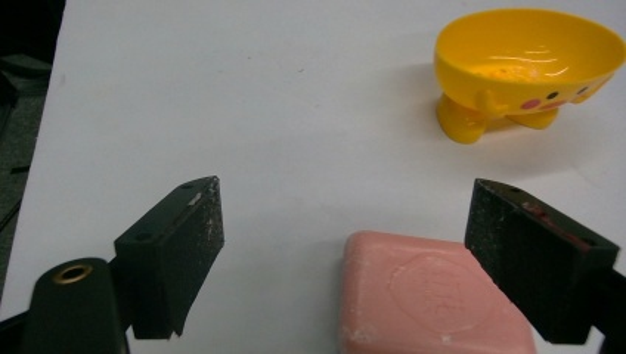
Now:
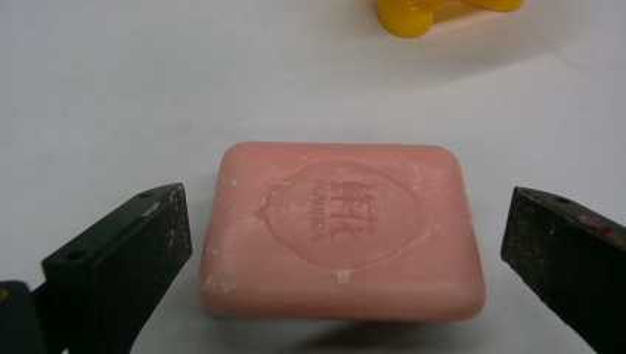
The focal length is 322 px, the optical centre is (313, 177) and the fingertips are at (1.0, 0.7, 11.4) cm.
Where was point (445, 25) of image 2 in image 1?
[492, 136]
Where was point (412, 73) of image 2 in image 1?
[467, 173]
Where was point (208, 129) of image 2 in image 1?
[317, 205]
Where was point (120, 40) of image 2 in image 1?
[241, 120]
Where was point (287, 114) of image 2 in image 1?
[376, 199]
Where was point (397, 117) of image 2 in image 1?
[459, 211]
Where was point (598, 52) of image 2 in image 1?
[608, 172]
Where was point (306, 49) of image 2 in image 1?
[386, 144]
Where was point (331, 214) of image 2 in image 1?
[434, 294]
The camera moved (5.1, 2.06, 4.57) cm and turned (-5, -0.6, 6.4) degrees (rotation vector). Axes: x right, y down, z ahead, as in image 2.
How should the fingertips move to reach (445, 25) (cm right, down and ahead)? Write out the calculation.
In image 1: (492, 136)
Lens distortion: small
Corrected for the turn = (492, 136) rotated by (5, 0.6, -6.4) degrees = (492, 86)
Shift in y = 86 - 25 = 61 px
Pixels from centre = 86 - 177 = -91 px
Depth = (focal length × move down - pixels from centre × move ahead) / shift = (322 × 2.06 - (-91) × 4.57) / 61 = (663.32 - (-415.87)) / 61 = 1079.19 / 61 = 17.7 cm
Right of the camera = (x - centre x) × depth / focal length = (445 - 313) × 17.7 / 322 = 7.3 cm
Down from the camera = (y - centre y) × depth / focal length = (25 - 177) × 17.7 / 322 = -8.4 cm
Offset = (right, down, depth) - fingertips = (7.3, -8.4, 17.7) - (1.0, 0.7, 11.4) = (6.3, -9.1, 6.3) cm
If I closed now, would that point be between the fingertips? no
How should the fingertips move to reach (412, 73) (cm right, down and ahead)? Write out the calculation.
In image 1: (467, 173)
Lens distortion: small
Corrected for the turn = (467, 173) rotated by (5, 0.6, -6.4) degrees = (469, 127)
Shift in x = 469 - 412 = 57 px
Pixels from centre = 469 - 313 = 156 px
Depth = (focal length × move right - pixels from centre × move ahead) / shift = (322 × 5.1 - 156 × 4.57) / 57 = (1642.2 - 712.92) / 57 = 929.28 / 57 = 16.3 cm
Right of the camera = (x - centre x) × depth / focal length = (412 - 313) × 16.3 / 322 = 5.0 cm
Down from the camera = (y - centre y) × depth / focal length = (73 - 177) × 16.3 / 322 = -5.3 cm
Offset = (right, down, depth) - fingertips = (5.0, -5.3, 16.3) - (1.0, 0.7, 11.4) = (4.0, -6.0, 4.9) cm
If I closed now, would that point be between the fingertips? no
